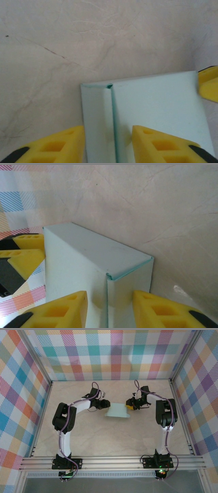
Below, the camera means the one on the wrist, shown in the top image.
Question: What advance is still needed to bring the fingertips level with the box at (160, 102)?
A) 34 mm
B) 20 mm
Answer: A

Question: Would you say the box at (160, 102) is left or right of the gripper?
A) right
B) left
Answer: A

